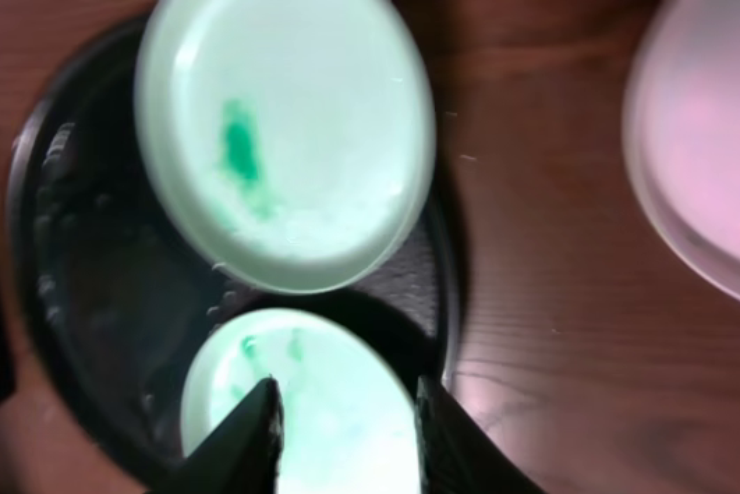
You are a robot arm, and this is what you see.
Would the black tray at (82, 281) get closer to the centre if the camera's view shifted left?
Yes.
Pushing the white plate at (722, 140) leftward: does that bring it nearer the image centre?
Yes.
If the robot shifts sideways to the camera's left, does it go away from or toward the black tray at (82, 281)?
Toward.
